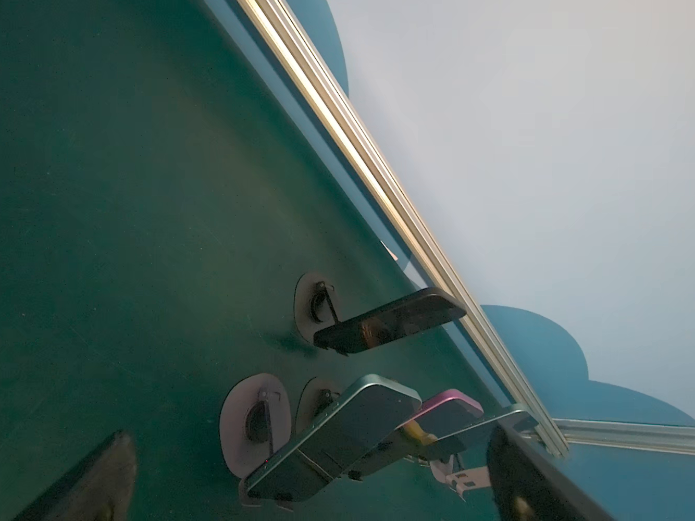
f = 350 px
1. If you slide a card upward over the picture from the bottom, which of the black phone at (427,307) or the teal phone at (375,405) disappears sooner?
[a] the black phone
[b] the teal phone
[b] the teal phone
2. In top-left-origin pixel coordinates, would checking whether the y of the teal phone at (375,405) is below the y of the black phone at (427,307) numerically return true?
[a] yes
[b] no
[b] no
